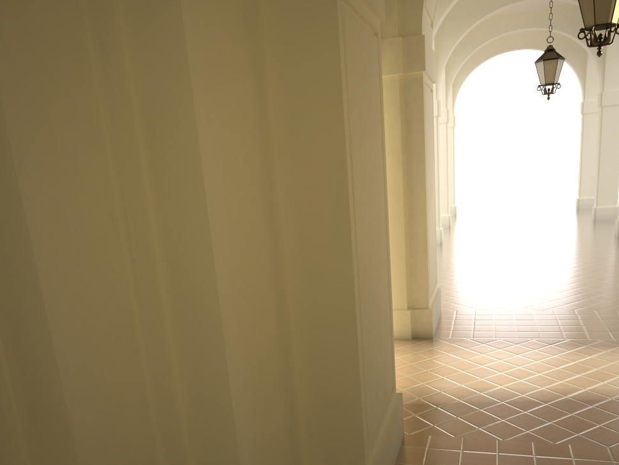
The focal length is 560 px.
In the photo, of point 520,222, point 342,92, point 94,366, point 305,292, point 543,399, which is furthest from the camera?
point 520,222

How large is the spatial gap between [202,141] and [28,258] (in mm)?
963

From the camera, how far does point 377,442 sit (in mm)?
4161

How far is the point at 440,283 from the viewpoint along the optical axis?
37.6ft

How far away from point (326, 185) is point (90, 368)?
182 cm

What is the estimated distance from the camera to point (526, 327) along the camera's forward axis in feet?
26.6

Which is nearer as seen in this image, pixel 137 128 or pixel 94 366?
pixel 94 366

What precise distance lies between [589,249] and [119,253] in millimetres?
13650

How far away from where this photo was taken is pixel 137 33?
270 cm

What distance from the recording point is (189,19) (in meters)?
2.68

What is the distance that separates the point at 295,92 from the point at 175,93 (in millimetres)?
1028

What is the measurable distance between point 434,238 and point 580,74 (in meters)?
16.5

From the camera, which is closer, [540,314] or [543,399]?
[543,399]

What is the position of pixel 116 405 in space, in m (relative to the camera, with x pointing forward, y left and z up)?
(2.46, 0.88, -0.78)

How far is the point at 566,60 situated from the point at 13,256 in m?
23.6

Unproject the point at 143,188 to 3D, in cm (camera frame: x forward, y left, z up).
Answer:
(275, 79, 20)

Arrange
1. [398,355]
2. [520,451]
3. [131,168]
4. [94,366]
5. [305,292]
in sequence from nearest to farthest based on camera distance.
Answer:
[94,366]
[131,168]
[305,292]
[520,451]
[398,355]

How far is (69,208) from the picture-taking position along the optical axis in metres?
2.30

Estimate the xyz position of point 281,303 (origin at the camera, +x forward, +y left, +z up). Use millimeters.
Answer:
(3594, 178, -456)

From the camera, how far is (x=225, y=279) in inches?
112

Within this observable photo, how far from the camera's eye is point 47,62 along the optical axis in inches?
89.6

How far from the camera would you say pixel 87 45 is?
252 centimetres

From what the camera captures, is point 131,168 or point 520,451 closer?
point 131,168
